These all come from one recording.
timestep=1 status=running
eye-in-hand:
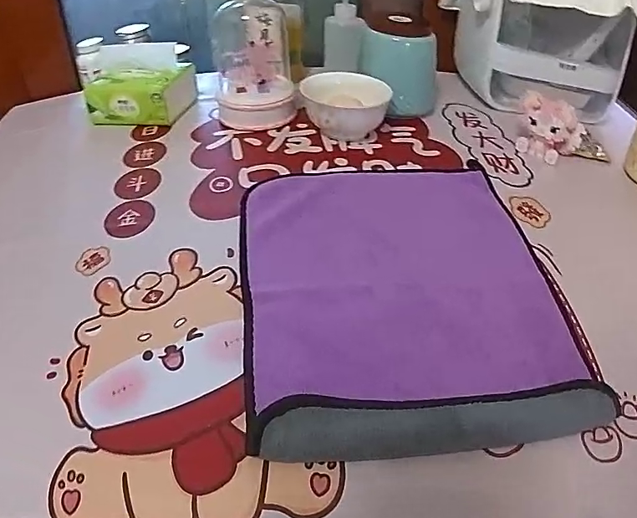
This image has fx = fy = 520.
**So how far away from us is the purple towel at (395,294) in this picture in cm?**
44.7cm

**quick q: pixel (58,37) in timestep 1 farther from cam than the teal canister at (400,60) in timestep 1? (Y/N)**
Y

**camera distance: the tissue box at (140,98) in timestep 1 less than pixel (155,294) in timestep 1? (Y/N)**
N

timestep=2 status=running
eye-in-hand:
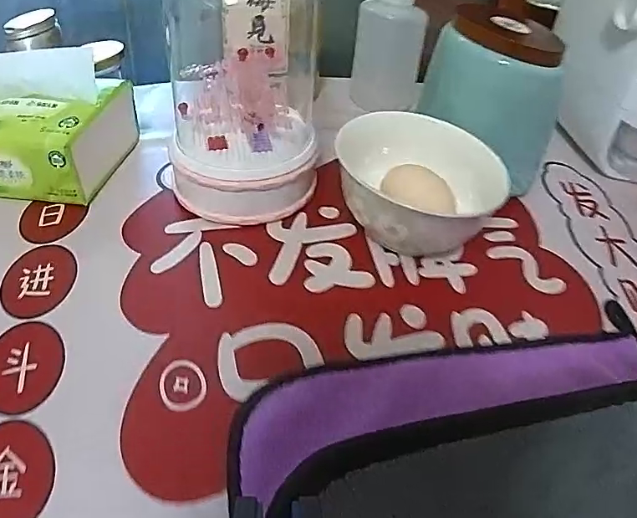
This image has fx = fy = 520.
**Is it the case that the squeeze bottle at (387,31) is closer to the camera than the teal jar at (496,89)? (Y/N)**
N

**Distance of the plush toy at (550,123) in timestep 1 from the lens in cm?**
62.9cm

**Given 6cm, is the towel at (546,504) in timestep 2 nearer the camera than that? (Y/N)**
N

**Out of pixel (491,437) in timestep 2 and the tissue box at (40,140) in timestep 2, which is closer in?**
Pixel (491,437) in timestep 2

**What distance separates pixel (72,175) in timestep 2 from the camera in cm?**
33.4cm

